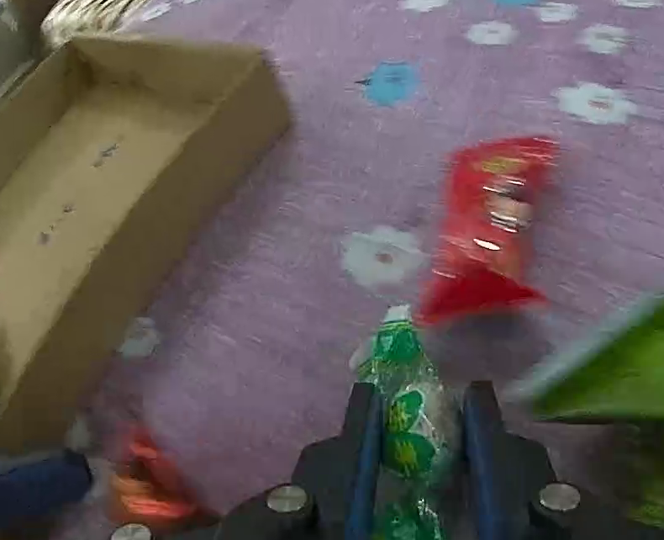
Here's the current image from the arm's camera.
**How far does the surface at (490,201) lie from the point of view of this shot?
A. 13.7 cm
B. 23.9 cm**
A. 13.7 cm

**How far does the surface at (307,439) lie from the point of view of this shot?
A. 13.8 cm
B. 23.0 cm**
A. 13.8 cm

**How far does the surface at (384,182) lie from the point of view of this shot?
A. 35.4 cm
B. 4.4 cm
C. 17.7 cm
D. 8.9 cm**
C. 17.7 cm

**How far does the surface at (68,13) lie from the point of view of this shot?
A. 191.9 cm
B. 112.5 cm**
A. 191.9 cm

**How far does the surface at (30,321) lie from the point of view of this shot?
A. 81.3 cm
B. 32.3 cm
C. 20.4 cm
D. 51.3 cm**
C. 20.4 cm

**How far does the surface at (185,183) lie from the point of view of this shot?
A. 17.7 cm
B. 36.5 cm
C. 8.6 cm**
A. 17.7 cm

